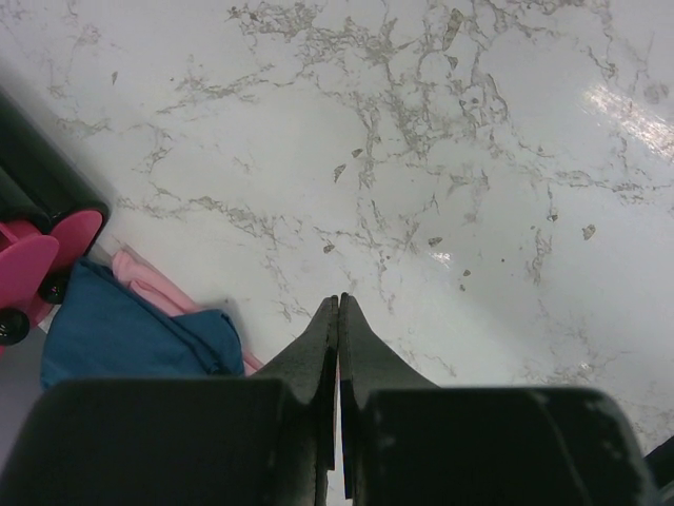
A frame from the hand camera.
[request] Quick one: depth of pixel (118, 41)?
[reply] approximately 36.0 centimeters
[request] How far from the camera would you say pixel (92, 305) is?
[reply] approximately 38.2 centimeters
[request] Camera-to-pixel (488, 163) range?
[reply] approximately 29.1 centimeters
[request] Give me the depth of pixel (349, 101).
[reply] approximately 31.2 centimeters
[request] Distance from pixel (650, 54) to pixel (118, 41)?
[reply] approximately 40.8 centimeters
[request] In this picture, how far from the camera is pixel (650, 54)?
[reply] approximately 25.2 centimeters
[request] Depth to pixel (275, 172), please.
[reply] approximately 34.0 centimeters
